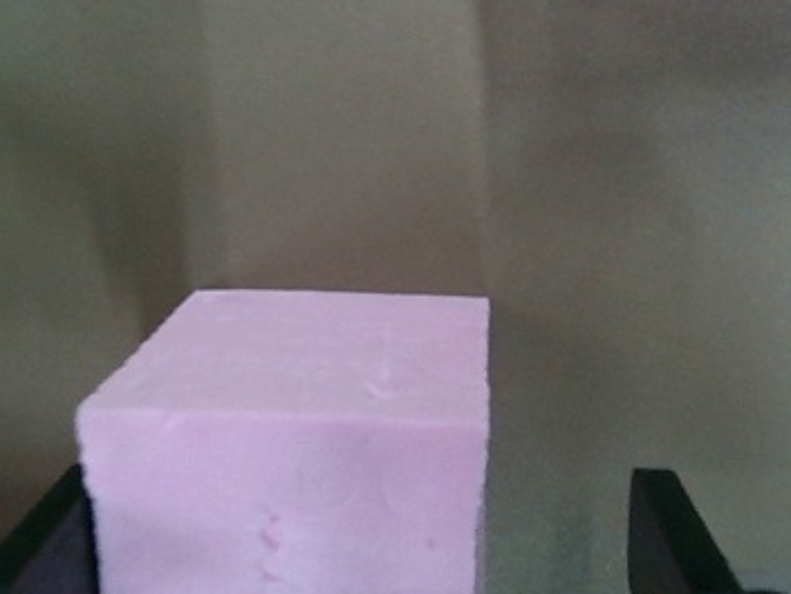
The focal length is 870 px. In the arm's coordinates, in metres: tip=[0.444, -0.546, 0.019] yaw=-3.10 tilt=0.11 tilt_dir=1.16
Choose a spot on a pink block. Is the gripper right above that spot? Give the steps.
Pink block: pixel (283, 453)
Spot straight below the gripper: (373, 517)
Error right in the picture ≈ -0.009 m
Error up in the picture ≈ 0.029 m
Picture right, in the arm's axes = (cos(yaw), sin(yaw)) = (cos(-3.10), sin(-3.10)) = (-0.999, -0.042)
Picture up, in the arm's axes = (-sin(yaw), cos(yaw)) = (0.042, -0.999)
Move = error right × picture right + error up × picture up = -0.009 × (-0.999, -0.042) + 0.029 × (0.042, -0.999) = (0.010, -0.029) m
Goal = tip + move = (0.444, -0.546) + (0.010, -0.029) = (0.454, -0.575) m
Length of the move = √(0.010² + (-0.029)²) = 0.031 m
Lined up (within 0.02 m)? 0.031 ≥ 0.02, so no
